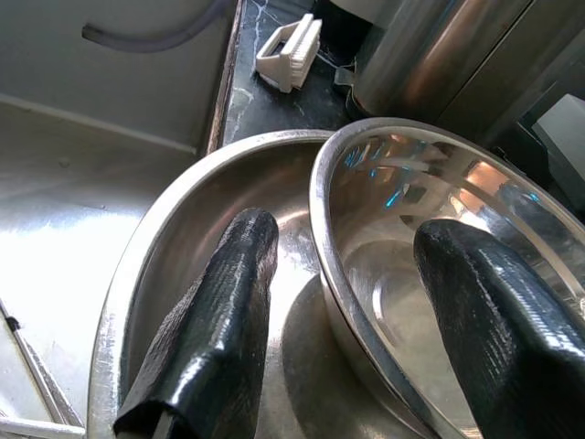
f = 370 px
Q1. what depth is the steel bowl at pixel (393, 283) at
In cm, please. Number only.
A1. 15.5

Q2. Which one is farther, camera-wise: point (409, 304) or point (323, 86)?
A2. point (323, 86)

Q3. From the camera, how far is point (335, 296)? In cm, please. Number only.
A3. 8.9

